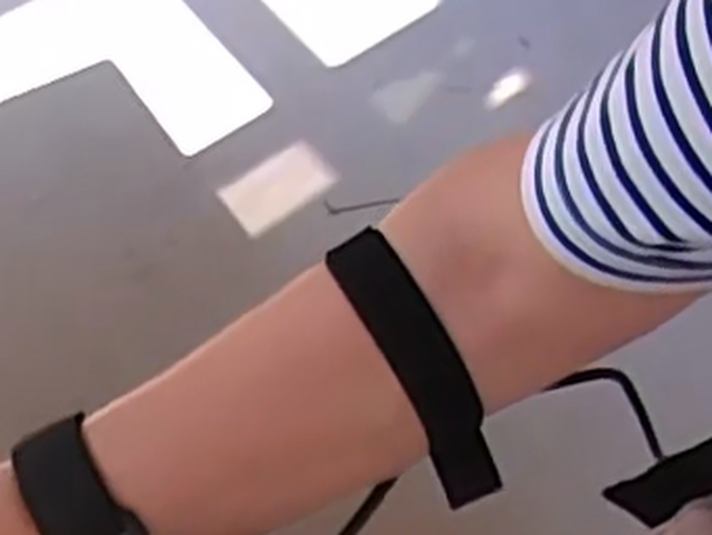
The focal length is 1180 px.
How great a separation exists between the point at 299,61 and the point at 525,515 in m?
0.921

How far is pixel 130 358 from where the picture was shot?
120.3 cm

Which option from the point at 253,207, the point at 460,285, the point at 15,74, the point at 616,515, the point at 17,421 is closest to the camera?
the point at 460,285

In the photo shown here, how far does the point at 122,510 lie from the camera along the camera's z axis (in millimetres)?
379

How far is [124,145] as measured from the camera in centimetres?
136.7

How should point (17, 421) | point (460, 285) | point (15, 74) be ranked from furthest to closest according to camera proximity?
1. point (15, 74)
2. point (17, 421)
3. point (460, 285)

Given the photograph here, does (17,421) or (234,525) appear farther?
(17,421)

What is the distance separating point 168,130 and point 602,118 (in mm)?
1146

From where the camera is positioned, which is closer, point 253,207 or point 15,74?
point 253,207

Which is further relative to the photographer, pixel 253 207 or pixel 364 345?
pixel 253 207

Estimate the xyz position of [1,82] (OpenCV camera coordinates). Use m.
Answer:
(-0.413, -0.220, 1.450)

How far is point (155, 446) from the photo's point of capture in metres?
0.387

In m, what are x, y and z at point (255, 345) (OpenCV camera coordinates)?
(-0.031, 0.024, 0.392)

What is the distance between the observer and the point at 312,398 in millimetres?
381

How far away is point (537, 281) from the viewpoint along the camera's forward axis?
1.199ft

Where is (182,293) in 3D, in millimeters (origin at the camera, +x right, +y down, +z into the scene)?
(-170, 24, 1225)

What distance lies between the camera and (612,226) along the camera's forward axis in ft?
1.055

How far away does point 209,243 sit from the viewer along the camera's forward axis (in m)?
1.259

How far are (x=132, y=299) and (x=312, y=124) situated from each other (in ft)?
0.951

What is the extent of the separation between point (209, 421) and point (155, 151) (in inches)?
39.32

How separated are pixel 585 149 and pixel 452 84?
1097 millimetres

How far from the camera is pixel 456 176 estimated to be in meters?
0.383

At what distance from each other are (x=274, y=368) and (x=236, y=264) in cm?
85.9
